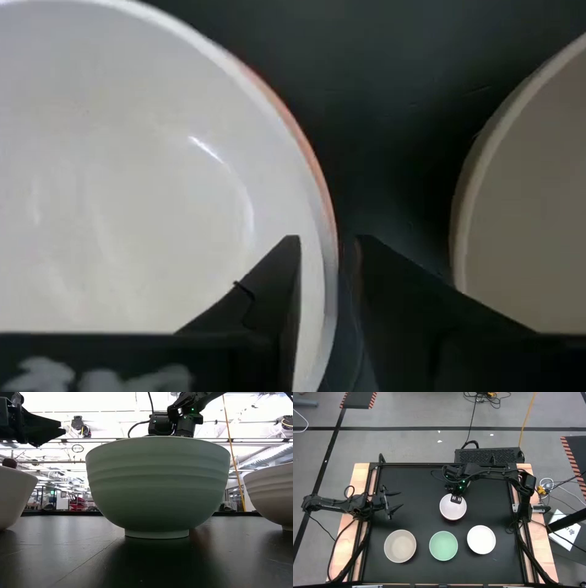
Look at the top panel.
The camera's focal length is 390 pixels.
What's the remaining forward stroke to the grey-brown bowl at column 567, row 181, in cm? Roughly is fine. 6 cm along the approach axis.
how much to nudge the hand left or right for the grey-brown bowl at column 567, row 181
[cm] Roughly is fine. Estimate: 11 cm right.
